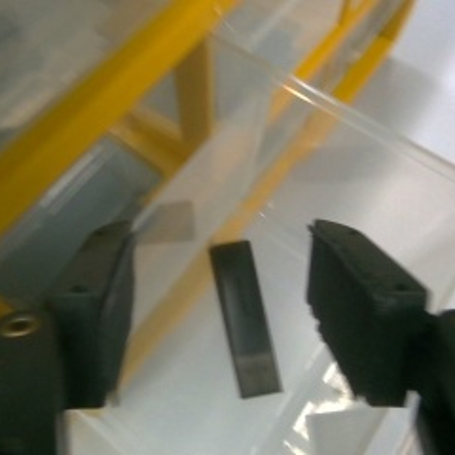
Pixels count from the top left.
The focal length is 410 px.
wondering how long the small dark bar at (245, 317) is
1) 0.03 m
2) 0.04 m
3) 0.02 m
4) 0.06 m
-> 4) 0.06 m
